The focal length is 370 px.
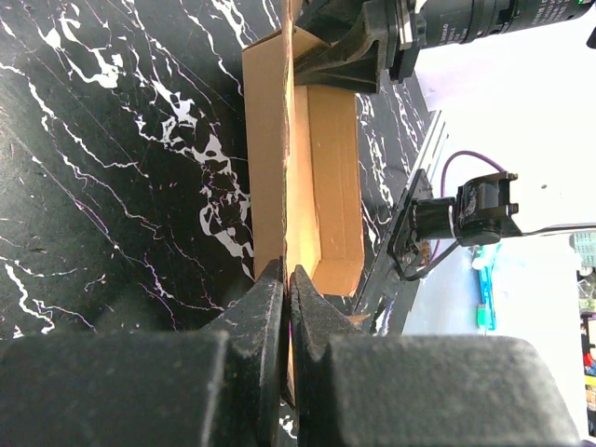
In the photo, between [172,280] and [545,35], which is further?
[545,35]

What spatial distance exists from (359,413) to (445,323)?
0.719 metres

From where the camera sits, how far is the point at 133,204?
21.7cm

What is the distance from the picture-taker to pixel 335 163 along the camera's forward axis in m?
0.337

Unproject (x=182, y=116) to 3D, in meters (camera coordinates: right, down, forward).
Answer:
(-0.075, -0.075, 0.249)

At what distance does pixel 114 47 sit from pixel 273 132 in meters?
0.108

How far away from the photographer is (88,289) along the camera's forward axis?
0.194m

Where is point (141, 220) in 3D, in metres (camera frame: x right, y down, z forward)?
(-0.091, -0.003, 0.221)

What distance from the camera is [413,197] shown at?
56.7 cm

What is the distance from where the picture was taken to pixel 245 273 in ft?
0.935

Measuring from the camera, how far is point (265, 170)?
0.256 metres

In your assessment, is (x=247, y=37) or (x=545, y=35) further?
(x=545, y=35)

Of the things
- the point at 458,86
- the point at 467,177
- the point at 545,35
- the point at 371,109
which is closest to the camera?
the point at 371,109

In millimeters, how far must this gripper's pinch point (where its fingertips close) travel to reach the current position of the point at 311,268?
184

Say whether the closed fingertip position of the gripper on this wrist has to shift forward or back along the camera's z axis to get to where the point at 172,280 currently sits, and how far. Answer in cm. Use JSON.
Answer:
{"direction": "forward", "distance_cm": 8.5}

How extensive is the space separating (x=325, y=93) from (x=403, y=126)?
0.292 meters

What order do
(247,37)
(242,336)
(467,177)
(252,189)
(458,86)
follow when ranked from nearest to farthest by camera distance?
(242,336) < (252,189) < (247,37) < (458,86) < (467,177)

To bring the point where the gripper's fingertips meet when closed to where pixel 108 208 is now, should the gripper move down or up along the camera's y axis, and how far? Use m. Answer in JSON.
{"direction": "up", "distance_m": 0.029}

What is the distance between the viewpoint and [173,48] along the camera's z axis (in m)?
0.248

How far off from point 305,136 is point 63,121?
0.192 m

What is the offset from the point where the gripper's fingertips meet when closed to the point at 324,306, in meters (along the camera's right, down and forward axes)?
(0.011, 0.002, -0.053)

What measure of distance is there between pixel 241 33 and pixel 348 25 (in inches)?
3.56

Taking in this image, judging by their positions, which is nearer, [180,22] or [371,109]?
[180,22]

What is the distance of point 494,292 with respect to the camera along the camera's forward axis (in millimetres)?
890

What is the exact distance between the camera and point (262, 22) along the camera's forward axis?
0.323 metres

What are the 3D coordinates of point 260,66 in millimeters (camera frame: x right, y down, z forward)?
(-21, -106, 242)

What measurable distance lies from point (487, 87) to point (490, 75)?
0.067ft
